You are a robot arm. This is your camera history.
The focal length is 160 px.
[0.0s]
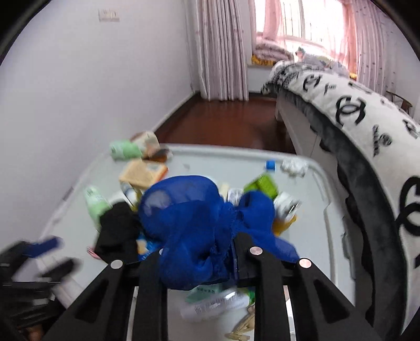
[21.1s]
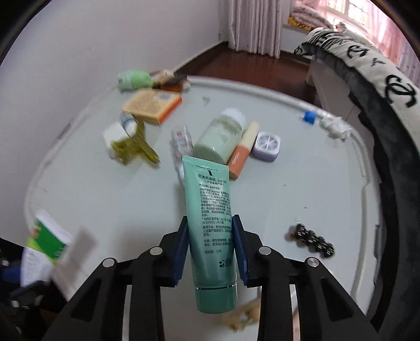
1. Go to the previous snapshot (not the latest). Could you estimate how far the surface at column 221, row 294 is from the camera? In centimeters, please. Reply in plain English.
The distance between the camera and the surface at column 221, row 294 comes out to 15.5 centimetres.
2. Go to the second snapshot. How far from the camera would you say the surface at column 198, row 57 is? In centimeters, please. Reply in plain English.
The surface at column 198, row 57 lies at roughly 107.6 centimetres from the camera.
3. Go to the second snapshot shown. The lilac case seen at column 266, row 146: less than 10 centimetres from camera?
nope
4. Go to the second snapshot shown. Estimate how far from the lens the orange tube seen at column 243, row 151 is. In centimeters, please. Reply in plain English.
The z-distance from the camera to the orange tube seen at column 243, row 151 is 18.0 centimetres.
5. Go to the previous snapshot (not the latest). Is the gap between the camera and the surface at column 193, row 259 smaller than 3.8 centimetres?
nope
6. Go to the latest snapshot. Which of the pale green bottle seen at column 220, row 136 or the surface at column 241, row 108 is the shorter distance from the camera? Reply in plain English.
Of the surface at column 241, row 108 and the pale green bottle seen at column 220, row 136, the one nearer the lens is the pale green bottle seen at column 220, row 136.
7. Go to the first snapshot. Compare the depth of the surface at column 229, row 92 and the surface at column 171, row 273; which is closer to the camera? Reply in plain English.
In the depth comparison of the surface at column 229, row 92 and the surface at column 171, row 273, the closer one is the surface at column 171, row 273.
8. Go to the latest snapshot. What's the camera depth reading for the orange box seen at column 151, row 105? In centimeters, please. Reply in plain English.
Along the camera's viewing axis, the orange box seen at column 151, row 105 is 23.5 centimetres out.
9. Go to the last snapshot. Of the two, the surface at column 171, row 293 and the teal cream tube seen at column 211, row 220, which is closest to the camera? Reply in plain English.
Comparing how far the surface at column 171, row 293 and the teal cream tube seen at column 211, row 220 are from the camera, the nearer is the teal cream tube seen at column 211, row 220.
